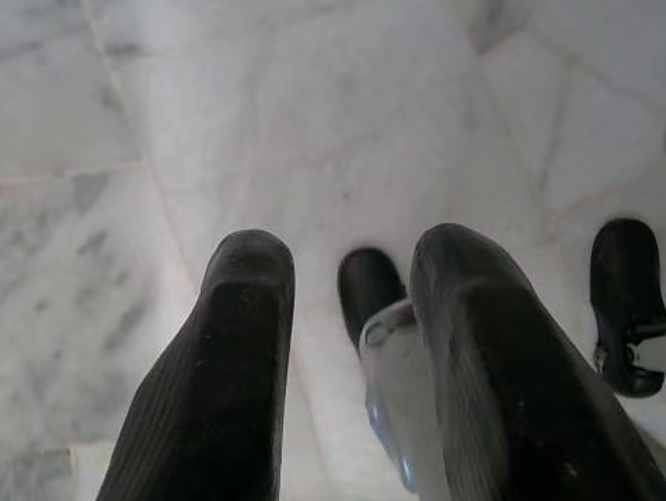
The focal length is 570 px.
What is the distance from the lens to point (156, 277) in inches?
25.59

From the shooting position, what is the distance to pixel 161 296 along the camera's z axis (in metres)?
0.65

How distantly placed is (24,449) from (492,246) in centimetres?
73.6

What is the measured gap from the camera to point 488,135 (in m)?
0.63

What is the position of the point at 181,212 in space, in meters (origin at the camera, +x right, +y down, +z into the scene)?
(-0.171, -0.043, 0.640)

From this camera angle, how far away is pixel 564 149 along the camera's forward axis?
62.8 centimetres

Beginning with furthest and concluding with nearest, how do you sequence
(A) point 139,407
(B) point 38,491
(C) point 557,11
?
(B) point 38,491, (C) point 557,11, (A) point 139,407

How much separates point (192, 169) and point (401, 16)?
28.3cm

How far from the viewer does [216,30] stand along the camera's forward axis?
0.61 metres

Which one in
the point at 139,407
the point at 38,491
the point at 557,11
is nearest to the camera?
the point at 139,407

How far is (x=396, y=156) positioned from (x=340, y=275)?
14.7 centimetres

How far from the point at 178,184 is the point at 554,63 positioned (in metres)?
0.43

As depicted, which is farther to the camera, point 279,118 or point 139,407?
point 279,118

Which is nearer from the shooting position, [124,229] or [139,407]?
[139,407]

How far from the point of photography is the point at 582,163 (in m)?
0.63

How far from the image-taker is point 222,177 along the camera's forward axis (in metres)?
0.63

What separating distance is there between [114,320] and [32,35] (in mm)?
331

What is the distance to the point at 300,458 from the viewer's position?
67.5cm

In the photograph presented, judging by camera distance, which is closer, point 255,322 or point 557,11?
point 255,322

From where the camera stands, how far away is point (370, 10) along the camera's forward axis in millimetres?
606

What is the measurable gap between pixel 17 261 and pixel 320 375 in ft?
1.22

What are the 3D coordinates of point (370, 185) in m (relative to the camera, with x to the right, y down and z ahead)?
(0.042, -0.072, 0.635)

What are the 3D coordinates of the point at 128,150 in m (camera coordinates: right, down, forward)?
(-0.229, -0.111, 0.630)
